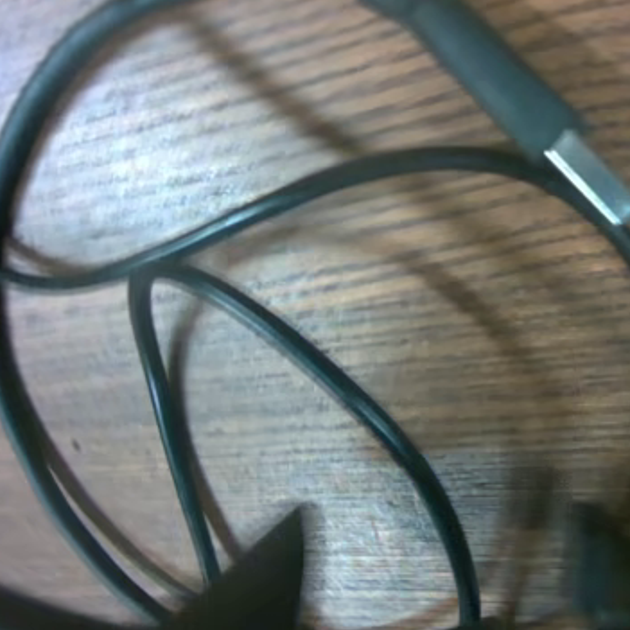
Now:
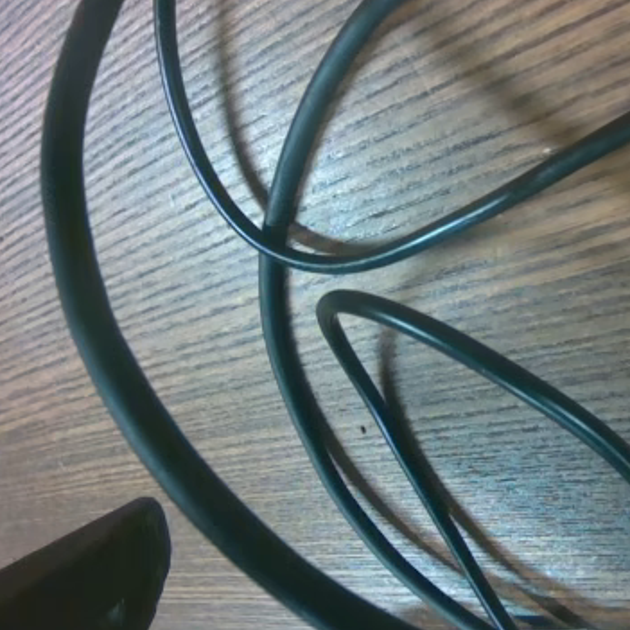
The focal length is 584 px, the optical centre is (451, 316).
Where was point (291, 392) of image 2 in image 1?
[5, 403]
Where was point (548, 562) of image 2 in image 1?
hidden
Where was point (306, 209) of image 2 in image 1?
[22, 220]
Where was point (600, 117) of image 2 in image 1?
[297, 177]
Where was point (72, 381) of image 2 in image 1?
out of view
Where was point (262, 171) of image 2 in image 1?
out of view
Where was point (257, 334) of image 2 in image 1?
out of view
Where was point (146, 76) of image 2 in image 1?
out of view
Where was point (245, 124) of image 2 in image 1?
out of view
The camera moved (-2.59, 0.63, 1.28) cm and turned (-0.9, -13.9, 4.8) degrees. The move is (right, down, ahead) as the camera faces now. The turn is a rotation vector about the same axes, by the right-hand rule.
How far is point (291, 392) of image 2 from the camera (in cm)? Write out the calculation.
In image 1: (5, 403)
Lens distortion: too large to triangulate
Depth ≈ 12.7 cm
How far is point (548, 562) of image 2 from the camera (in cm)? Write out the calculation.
In image 1: hidden, so can't triangulate
Depth ≈ 11.7 cm
